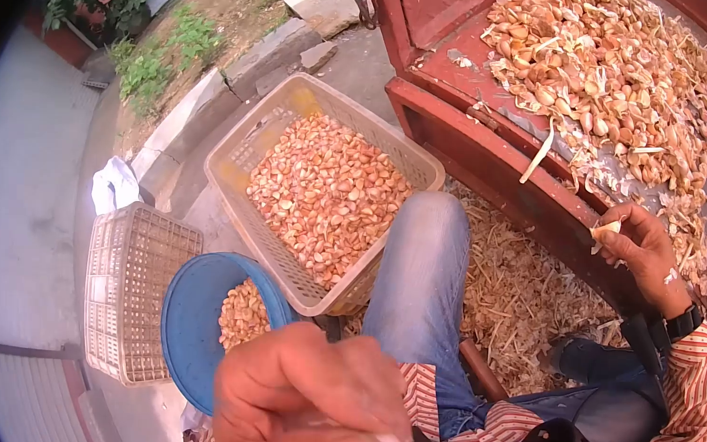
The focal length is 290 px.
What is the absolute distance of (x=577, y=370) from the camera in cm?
40.4

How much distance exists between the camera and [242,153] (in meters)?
0.800

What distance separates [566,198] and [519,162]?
0.243 ft

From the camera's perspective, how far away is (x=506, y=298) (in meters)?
0.578

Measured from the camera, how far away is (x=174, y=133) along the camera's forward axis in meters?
1.150

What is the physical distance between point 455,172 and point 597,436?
0.526 meters

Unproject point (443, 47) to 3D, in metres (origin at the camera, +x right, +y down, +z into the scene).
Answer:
(0.129, -0.283, 0.391)

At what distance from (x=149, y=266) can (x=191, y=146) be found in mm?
658

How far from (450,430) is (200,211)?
113.1 centimetres

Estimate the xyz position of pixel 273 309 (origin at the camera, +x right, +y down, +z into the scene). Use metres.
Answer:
(-0.133, 0.137, 0.444)

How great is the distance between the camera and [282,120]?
836 millimetres

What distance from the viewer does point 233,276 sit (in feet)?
2.197

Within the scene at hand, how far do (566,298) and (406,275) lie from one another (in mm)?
443

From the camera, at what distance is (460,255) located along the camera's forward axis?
0.386 metres

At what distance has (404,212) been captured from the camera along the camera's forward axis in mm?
407

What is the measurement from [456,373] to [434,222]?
216mm

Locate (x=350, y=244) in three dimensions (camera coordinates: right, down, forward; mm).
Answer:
(-7, 55, 682)

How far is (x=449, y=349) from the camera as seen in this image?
0.359 metres
